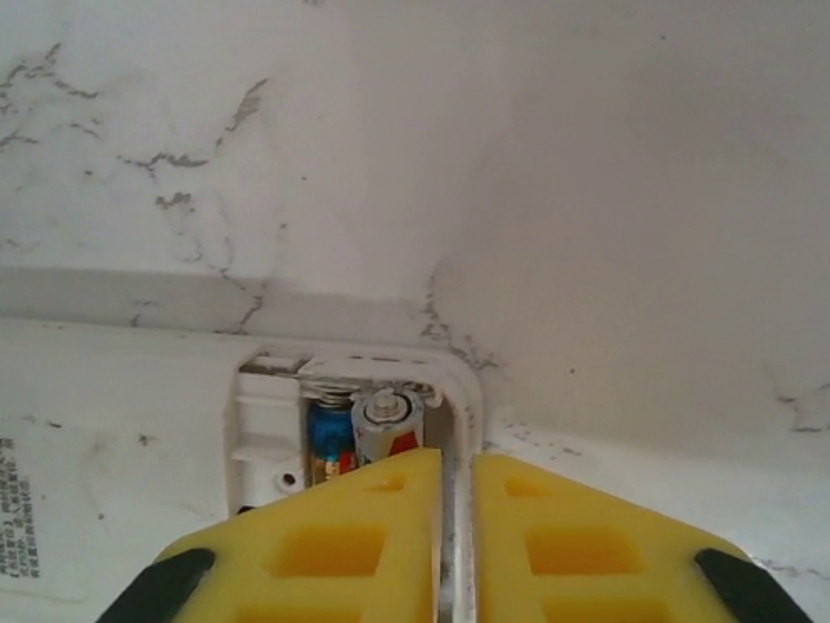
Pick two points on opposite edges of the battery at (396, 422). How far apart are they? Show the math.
True size ≈ 1.0 cm
Edge pixels: (353, 429), (423, 419)
Apparent size = sqrt((423 - 353)^2 + (429 - 419)^2) = 71 px
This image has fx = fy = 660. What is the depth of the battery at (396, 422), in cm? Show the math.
Distance from the camera = focal length * true size / apparent size = 660 * 1.0 / 71 = 9.3 cm
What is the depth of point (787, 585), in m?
0.100
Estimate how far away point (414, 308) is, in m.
0.107
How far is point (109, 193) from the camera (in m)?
0.116
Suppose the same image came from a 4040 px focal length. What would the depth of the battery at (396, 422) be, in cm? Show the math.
Distance from the camera = focal length * true size / apparent size = 4040 * 1.0 / 71 = 56.9 cm
